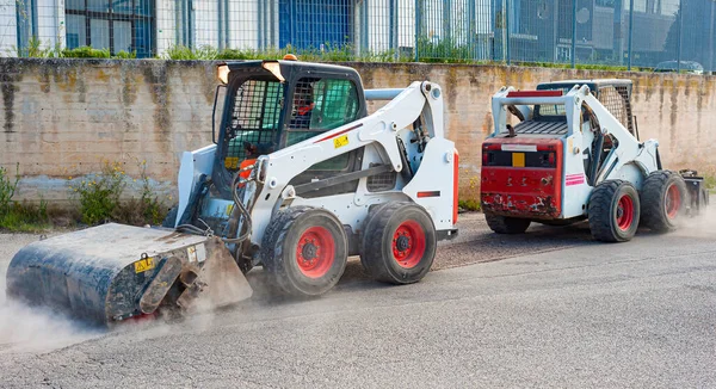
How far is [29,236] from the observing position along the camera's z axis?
35.6ft

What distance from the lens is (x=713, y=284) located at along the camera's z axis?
26.8ft

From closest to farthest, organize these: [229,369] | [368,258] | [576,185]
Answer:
[229,369]
[368,258]
[576,185]

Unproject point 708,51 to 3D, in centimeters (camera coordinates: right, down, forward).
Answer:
(782, -319, 1917)

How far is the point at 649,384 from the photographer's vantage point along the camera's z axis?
5340 mm

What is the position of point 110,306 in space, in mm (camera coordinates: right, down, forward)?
(-1806, 814, 6258)

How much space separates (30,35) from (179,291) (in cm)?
736

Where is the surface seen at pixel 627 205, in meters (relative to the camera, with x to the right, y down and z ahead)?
(3.41, 0.14, 10.88)

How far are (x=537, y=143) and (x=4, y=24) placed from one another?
25.6ft

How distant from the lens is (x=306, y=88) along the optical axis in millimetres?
7934

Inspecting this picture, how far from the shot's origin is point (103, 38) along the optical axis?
14.8 metres

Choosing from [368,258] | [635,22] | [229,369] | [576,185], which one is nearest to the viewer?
[229,369]

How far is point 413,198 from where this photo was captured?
8.60 metres

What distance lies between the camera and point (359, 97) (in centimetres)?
834

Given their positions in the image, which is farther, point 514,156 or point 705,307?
point 514,156

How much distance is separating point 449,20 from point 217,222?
27.3 feet

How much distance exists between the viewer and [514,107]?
1138 cm

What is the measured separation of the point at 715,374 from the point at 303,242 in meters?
3.45

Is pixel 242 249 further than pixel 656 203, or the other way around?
pixel 656 203

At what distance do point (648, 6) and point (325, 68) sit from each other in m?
11.7

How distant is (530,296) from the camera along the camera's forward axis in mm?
7691

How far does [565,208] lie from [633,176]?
1.67 meters

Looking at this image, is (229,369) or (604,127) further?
(604,127)
